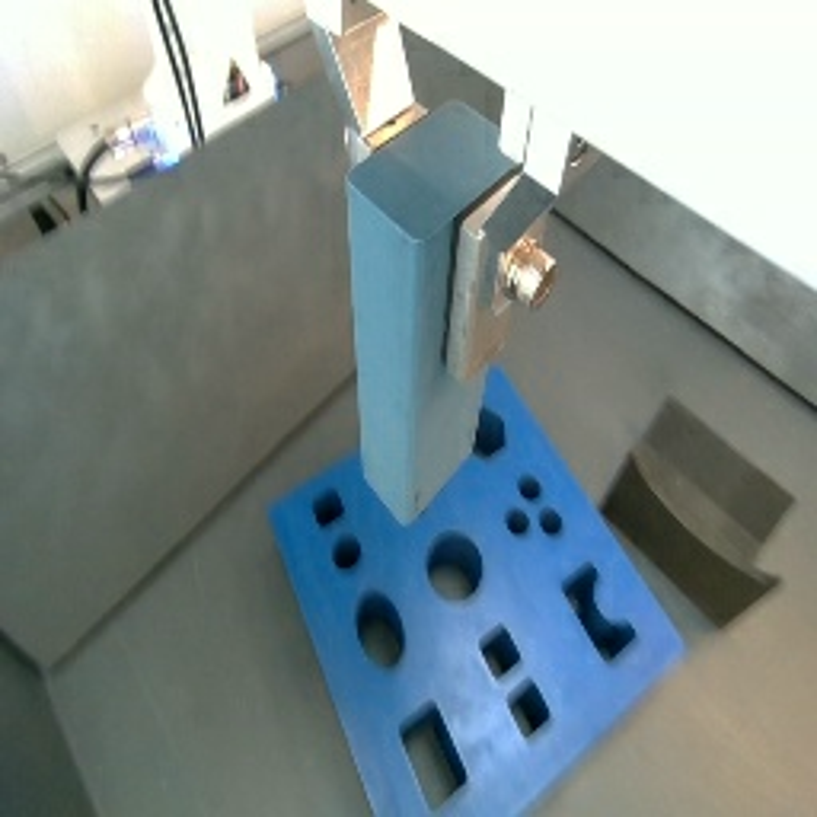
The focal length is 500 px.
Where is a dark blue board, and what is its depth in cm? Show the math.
Location: (537, 633)
Edges: (333, 695), (606, 531)
Apparent size = √((606 - 333)² + (695 - 531)²) = 318 px
Actual size ≈ 22.4 cm
Distance from the camera = focal length × actual size / apparent size = 500 × 22.4 / 318 = 35.2 cm
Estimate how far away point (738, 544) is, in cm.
42.9
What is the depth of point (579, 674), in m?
0.340
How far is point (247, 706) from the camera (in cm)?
37.5
